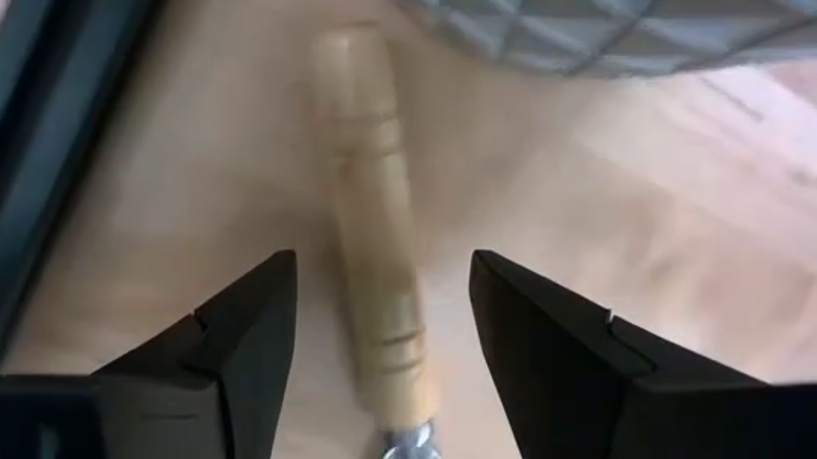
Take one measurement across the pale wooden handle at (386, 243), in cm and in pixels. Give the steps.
Physical size ≈ 1.9 cm
Opposite edges: (341, 250), (413, 239)
Size in the image = √((413 − 341)² + (250 − 239)²) = 73 px
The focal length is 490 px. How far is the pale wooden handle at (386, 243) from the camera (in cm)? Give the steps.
Distance from the camera = focal length × physical size / size in the image = 490 × 1.9 / 73 = 12.8 cm
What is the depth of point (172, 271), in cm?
12.3
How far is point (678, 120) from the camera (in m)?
0.153
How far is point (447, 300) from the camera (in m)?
0.141
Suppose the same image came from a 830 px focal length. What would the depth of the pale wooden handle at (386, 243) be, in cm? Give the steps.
Distance from the camera = focal length × physical size / size in the image = 830 × 1.9 / 73 = 21.6 cm
